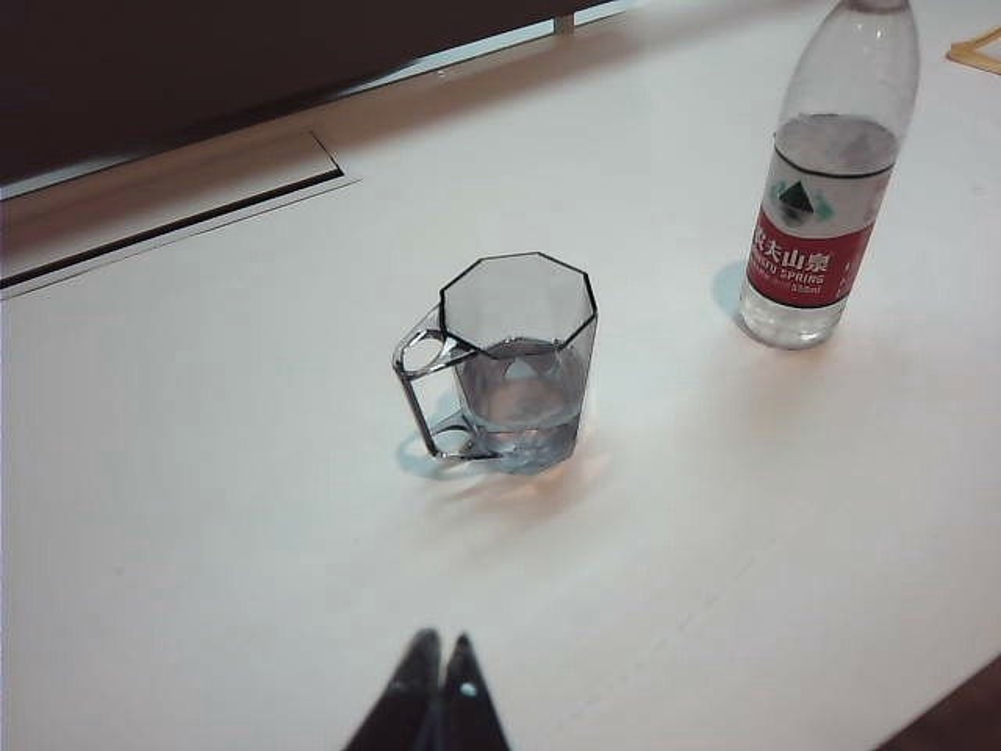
Question: After the wrist spins the camera half a turn around its viewing axis, where would the bottle located at [853, 86] be relative to the mug: right or left?
Answer: Left

Question: If the mug were moved slightly rightward in the frame, would it get farther from the bottle located at [853, 86] in the image?
Answer: No

Question: If you slide a sheet of paper down over the printed photo from its top edge, which of the bottle located at [853, 86] or the mug gets hidden first?
Answer: The bottle

Question: Sorting the mug and the bottle located at [853, 86] by pixel row counted from the top, largest first, which ends up first in the list: the bottle located at [853, 86] or the mug?
Answer: The mug

